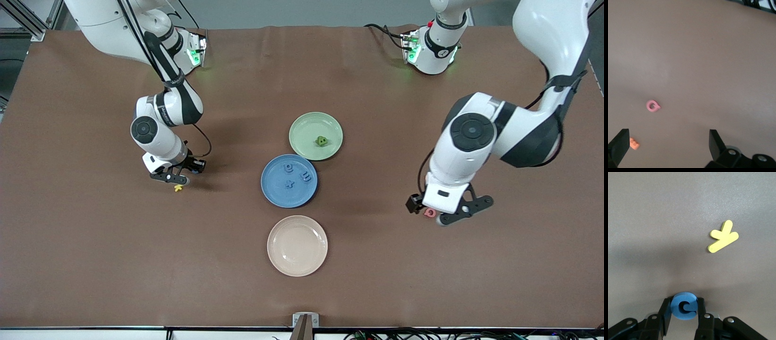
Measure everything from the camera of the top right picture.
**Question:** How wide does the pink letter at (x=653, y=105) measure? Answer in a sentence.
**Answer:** Edge to edge, the pink letter at (x=653, y=105) spans 3.9 centimeters.

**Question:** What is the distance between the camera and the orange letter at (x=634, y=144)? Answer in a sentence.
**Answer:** The range from the camera to the orange letter at (x=634, y=144) is 39.6 centimeters.

